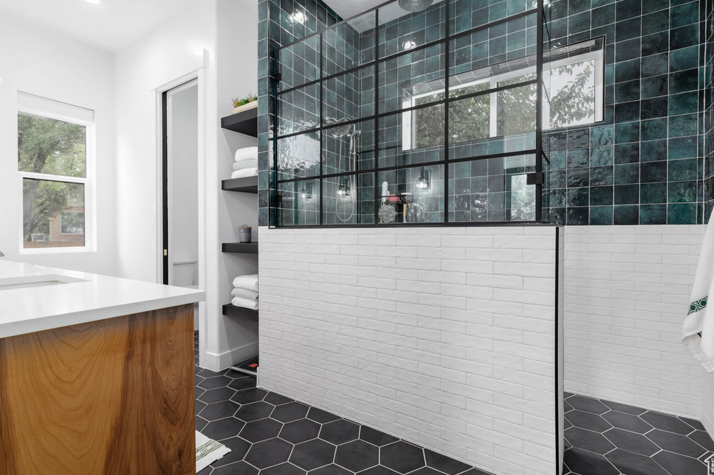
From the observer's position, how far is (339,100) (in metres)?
2.32

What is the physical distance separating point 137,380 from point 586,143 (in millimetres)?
2629

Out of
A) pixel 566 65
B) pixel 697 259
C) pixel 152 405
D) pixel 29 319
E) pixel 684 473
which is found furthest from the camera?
pixel 566 65

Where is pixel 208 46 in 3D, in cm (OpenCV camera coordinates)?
(-117, -150, 281)

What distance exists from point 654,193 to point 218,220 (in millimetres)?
2902

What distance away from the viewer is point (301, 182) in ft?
7.86

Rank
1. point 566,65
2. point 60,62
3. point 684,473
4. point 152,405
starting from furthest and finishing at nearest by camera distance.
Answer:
point 60,62, point 566,65, point 684,473, point 152,405

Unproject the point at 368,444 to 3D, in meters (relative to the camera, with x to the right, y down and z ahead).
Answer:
(0.06, 1.03, 1.80)

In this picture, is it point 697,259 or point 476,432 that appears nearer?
point 476,432

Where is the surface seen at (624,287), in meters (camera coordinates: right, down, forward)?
(1.64, 0.30, 2.18)

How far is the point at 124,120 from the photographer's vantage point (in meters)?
3.70

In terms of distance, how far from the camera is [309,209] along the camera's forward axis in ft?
7.79

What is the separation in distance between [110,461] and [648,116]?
294cm

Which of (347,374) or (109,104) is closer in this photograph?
(347,374)

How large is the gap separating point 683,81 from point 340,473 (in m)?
2.76

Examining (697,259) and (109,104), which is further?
(109,104)

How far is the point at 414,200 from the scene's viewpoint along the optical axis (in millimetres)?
2499

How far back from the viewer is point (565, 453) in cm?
172

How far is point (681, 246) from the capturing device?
2.03 meters

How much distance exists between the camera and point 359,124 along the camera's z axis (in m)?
2.30

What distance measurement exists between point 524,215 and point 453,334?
65 cm

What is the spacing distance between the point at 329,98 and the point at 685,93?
2.07m

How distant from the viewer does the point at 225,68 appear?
2800 millimetres
